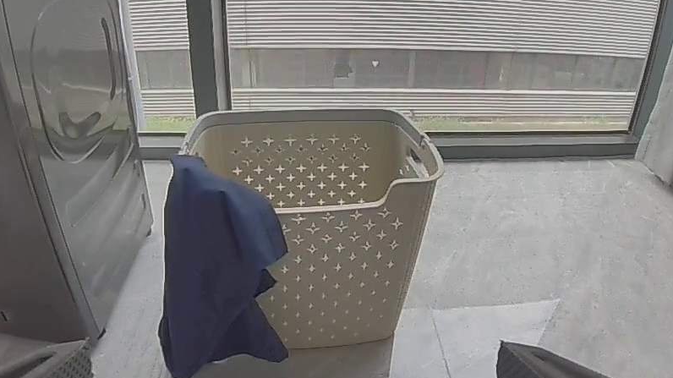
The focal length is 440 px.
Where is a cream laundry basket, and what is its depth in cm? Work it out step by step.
Location: (346, 178)
Endpoints: (311, 111), (316, 346)
Span in pixels = √((316 − 311)² + (346 − 111)²) = 235 px
True span ≈ 41.4 cm
Distance from the camera = focal length × true span ÷ span in pixels = 440 × 41.4 ÷ 235 = 77.5 cm
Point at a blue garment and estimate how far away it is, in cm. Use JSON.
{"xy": [222, 232], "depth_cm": 54.1}
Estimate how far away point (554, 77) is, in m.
1.300
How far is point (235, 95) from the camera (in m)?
1.346
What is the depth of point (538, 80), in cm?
130.5
